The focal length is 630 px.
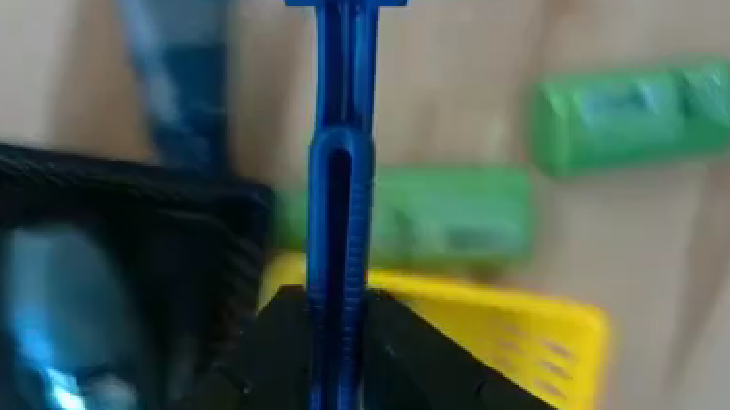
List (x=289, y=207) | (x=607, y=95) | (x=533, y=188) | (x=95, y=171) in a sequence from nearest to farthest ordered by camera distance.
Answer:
(x=95, y=171) → (x=289, y=207) → (x=607, y=95) → (x=533, y=188)

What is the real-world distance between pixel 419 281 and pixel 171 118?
9.8 centimetres

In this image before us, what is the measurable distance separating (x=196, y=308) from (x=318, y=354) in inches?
5.07

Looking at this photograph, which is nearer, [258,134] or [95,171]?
[95,171]

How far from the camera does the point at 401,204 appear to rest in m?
0.232

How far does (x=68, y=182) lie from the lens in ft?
0.583

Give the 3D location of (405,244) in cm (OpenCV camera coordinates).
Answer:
(1.4, 1.5, 23.3)

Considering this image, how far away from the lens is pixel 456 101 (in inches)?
10.25

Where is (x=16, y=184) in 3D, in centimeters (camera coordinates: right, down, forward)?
(-10.4, -0.6, 17.5)

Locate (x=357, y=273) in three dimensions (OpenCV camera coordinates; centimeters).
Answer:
(-0.1, 1.0, 9.3)

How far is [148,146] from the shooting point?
0.228 meters

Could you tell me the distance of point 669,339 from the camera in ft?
0.972

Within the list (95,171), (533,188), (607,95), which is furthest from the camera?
(533,188)

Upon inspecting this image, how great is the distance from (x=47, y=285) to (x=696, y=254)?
267 millimetres

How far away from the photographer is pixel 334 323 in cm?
9.4

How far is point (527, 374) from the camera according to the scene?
247mm

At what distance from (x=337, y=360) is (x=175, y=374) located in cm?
13.7

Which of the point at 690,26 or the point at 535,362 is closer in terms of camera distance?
the point at 535,362

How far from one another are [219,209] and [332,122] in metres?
0.110

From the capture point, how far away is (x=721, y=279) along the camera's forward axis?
30.1 cm

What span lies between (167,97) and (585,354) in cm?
16.6

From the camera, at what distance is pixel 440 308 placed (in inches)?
9.97

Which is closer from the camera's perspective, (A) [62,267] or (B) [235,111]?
(A) [62,267]
